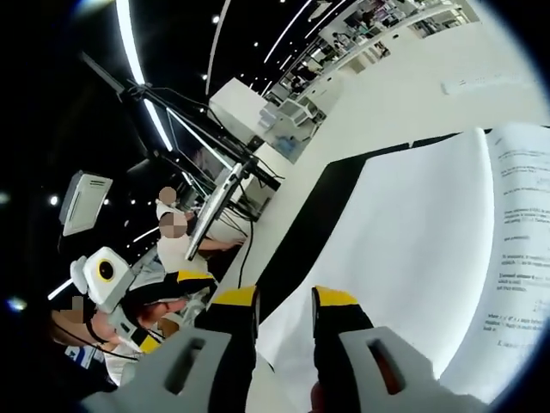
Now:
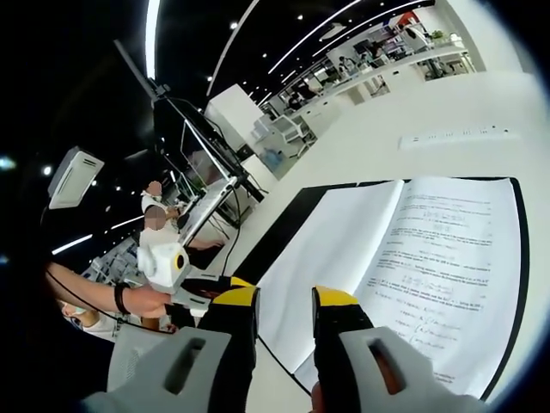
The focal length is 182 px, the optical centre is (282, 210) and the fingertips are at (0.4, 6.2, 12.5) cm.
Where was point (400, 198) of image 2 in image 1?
[490, 154]
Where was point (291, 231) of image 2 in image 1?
[335, 214]
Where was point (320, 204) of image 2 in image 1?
[364, 176]
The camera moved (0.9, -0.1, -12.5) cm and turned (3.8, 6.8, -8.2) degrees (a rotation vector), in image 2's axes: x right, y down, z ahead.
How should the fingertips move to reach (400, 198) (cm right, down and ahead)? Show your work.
Same point in image 1: (490, 154)
Lens distortion: too large to triangulate
Depth by eye ≈ 21.8 cm
Right of the camera ≈ 16.7 cm
Down from the camera ≈ -1.7 cm
From the fingertips = (right, down, depth) - fingertips = (16.7, -1.7, 21.8) - (0.4, 6.2, 12.5) = (16.3, -7.9, 9.3) cm
Is that point where the fingertips would close? no
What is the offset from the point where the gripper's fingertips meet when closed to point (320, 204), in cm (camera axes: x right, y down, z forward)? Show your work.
Same point in image 1: (364, 176)
Lens distortion: too large to triangulate
Depth by eye ≈ 36.9 cm
Right of the camera ≈ 8.0 cm
Down from the camera ≈ -1.2 cm
From the fingertips = (right, down, depth) - fingertips = (8.0, -1.2, 36.9) - (0.4, 6.2, 12.5) = (7.6, -7.4, 24.4) cm
Is that point where the fingertips would close? no
